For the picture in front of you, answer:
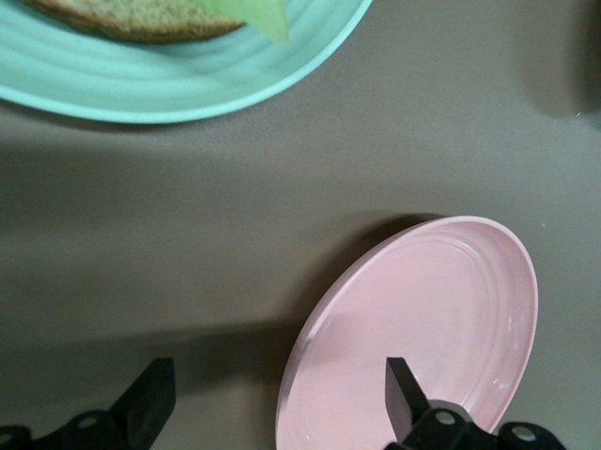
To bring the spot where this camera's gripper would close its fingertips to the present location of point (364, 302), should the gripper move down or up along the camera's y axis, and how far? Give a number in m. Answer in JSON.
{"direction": "up", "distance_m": 0.022}

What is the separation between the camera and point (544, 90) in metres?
0.237

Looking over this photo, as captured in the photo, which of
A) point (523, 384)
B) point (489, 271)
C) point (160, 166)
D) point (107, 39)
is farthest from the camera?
point (523, 384)

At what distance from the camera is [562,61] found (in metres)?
0.238

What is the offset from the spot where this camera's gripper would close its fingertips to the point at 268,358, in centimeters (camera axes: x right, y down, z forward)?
(-0.8, 0.5, 2.3)

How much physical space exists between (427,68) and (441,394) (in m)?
0.215

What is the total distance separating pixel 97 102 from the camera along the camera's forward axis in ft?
0.364

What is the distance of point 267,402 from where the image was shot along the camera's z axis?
19.3 cm

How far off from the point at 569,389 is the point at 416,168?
32.3 centimetres

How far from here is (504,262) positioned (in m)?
0.230

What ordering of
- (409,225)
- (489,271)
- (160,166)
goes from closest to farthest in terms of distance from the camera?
(160,166) → (409,225) → (489,271)

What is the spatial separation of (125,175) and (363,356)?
159mm

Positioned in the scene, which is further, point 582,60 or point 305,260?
point 582,60

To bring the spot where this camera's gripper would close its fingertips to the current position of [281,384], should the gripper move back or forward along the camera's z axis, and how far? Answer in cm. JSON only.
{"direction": "forward", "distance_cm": 3.0}

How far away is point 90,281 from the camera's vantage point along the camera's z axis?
14.0cm

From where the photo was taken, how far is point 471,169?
22.4 cm

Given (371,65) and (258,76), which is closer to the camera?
(258,76)

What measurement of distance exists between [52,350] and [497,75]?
26.4cm

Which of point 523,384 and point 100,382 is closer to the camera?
point 100,382

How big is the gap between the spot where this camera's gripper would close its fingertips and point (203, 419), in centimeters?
5.1

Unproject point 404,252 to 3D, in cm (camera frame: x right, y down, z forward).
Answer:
(5.6, 1.3, 20.1)

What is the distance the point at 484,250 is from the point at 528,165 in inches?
3.01

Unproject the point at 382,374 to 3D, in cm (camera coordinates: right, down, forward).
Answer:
(4.9, 9.0, 22.4)

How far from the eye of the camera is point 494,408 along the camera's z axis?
26.4 centimetres

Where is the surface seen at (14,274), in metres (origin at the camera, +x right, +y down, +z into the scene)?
(-0.103, 0.016, 0.128)

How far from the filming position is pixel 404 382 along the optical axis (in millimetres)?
126

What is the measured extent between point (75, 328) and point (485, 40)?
0.815 ft
